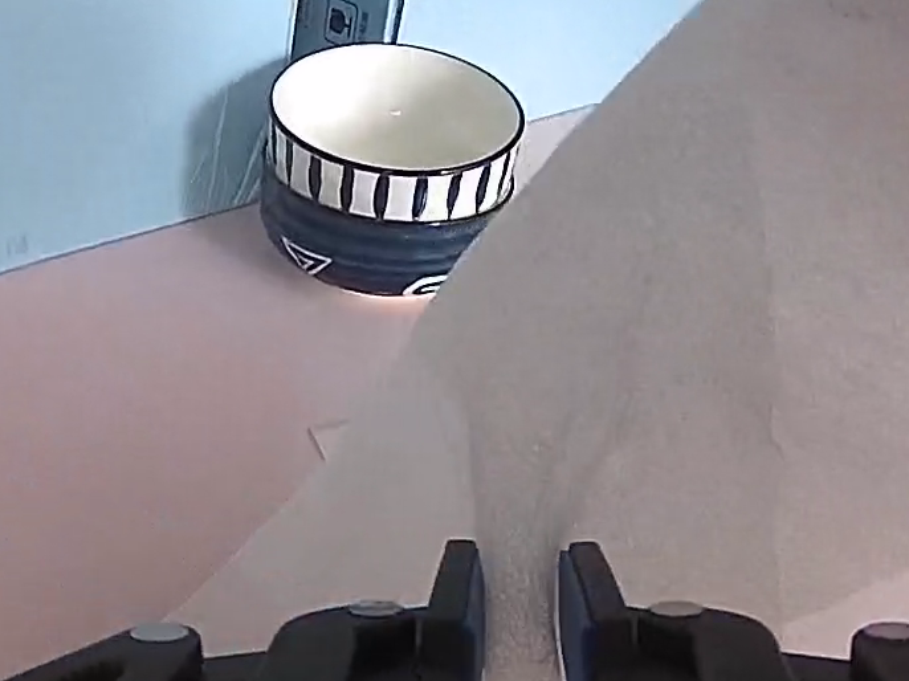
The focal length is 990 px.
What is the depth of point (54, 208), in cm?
40.4
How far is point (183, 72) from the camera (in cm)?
41.8
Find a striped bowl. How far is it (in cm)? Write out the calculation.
Pixel: (379, 127)
Opposite edges: (271, 123), (518, 144)
Apparent size = √((518 - 271)² + (144 - 123)²) = 248 px
Real size ≈ 10.8 cm
Distance = focal length · real size / apparent size = 990 · 10.8 / 248 = 43.1 cm
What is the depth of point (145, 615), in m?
0.277
